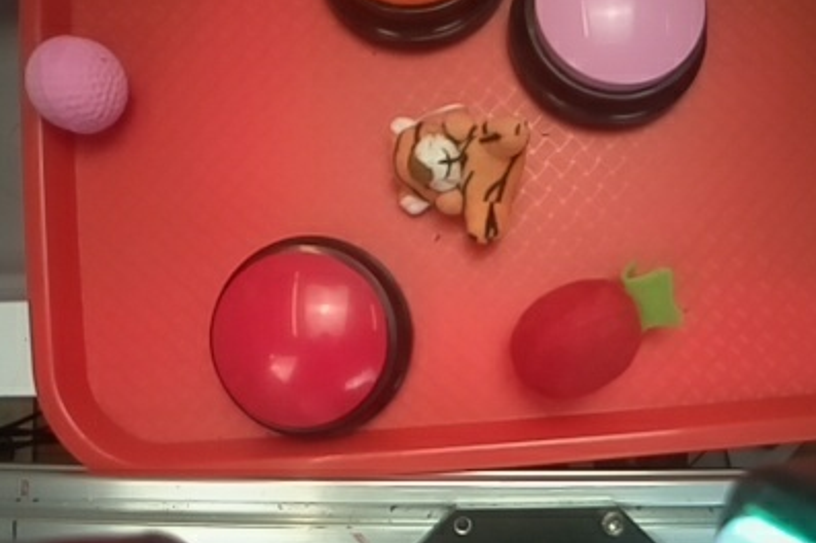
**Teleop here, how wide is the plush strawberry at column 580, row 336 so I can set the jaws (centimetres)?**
4.2cm, roughly.

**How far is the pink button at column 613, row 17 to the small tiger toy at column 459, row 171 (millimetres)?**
Looks like 90mm.

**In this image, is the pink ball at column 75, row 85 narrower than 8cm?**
yes

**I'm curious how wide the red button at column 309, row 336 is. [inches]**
Approximately 3.2in.

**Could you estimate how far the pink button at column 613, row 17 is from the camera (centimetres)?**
Maybe 27.5cm.

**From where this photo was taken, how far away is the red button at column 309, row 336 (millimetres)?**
Somewhere near 267mm.

